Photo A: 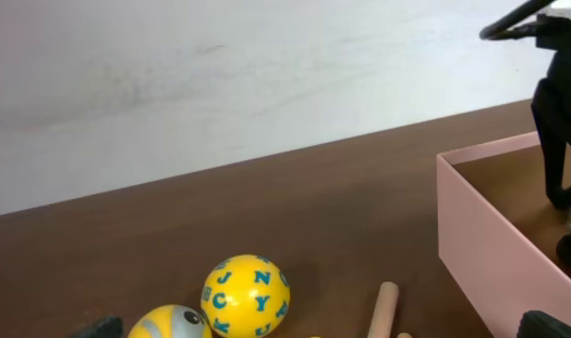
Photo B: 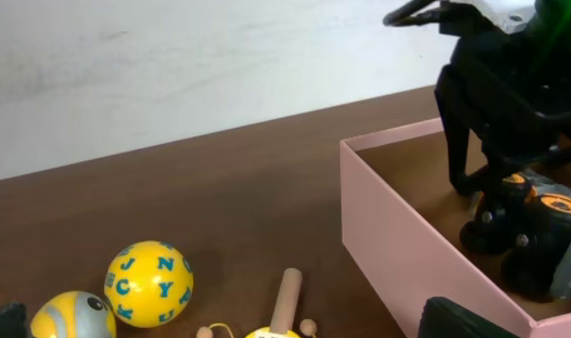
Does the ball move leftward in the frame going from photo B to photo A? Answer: no
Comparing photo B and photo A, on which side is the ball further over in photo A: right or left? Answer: right
